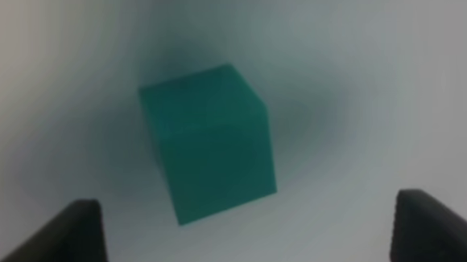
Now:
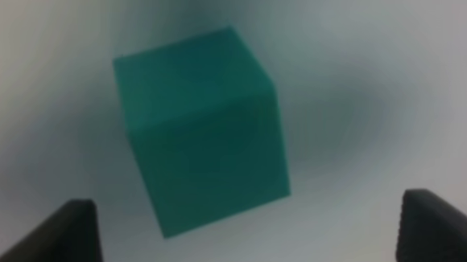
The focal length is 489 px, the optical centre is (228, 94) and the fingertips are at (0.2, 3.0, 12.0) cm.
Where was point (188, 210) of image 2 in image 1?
[196, 200]
